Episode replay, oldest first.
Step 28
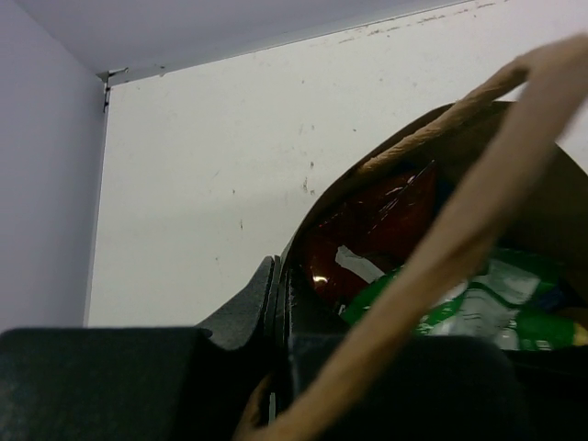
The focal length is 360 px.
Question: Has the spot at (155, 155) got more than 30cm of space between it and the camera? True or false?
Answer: true

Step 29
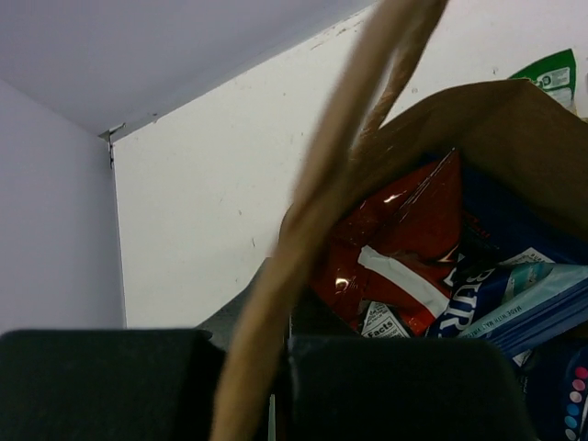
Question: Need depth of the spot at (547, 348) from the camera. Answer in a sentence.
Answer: It's about 20.3cm away.

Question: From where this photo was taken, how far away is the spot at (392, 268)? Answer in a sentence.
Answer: It's about 18.3cm away.

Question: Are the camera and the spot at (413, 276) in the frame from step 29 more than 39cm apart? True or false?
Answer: false

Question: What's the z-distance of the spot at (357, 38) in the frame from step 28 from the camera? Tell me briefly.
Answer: Approximately 50.2cm.

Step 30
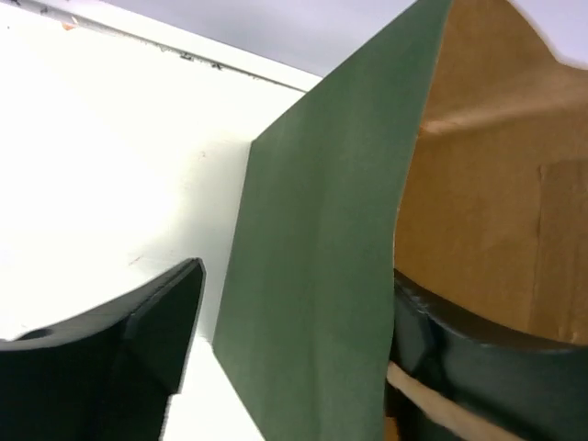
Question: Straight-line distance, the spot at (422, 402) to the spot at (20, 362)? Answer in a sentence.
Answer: I get 8.4cm.

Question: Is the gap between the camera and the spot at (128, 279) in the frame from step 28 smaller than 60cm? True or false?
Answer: true

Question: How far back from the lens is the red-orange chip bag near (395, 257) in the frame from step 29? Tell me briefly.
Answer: Close to 18.5cm.

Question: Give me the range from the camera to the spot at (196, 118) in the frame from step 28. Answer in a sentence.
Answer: The spot at (196, 118) in the frame from step 28 sits about 51.6cm away.

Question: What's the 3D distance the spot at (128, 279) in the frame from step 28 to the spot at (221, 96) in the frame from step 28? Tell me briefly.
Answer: 28.5cm or so.

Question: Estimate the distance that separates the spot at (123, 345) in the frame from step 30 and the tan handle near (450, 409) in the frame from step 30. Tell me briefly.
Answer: Best guess: 7.6cm.

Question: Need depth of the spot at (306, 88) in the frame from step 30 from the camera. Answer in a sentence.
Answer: Its depth is about 38.9cm.

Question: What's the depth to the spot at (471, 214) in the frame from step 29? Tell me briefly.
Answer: Roughly 20.2cm from the viewpoint.

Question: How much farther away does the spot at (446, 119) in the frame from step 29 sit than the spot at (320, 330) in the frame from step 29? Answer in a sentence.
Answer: Depth difference is 6.7cm.

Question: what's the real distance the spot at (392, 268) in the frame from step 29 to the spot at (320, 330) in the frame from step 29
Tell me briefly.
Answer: Best guess: 10.9cm.

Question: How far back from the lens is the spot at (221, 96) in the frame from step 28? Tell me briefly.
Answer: Somewhere near 51.9cm.

